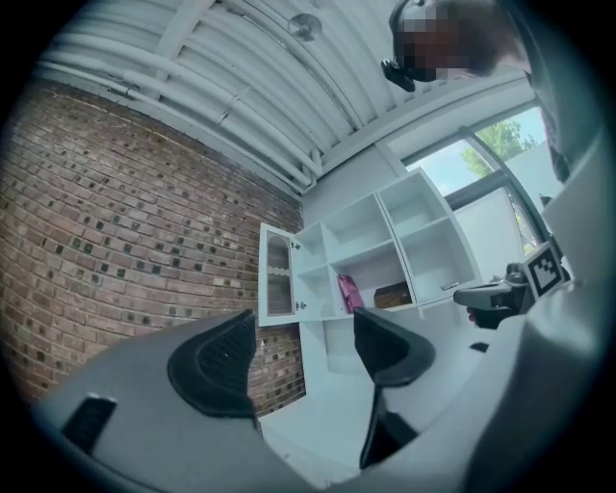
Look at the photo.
Estimate the camera's range to the point at 289,313. 856 mm
From the point at 346,136, how far is the point at 276,141? 838 mm
what's the real distance the point at 243,354 to the point at 338,297 818 mm
Estimate depth: the point at 243,354. 64 mm
2100 mm — is the point at 276,141 closer than that to the camera? Reply YES or NO. YES
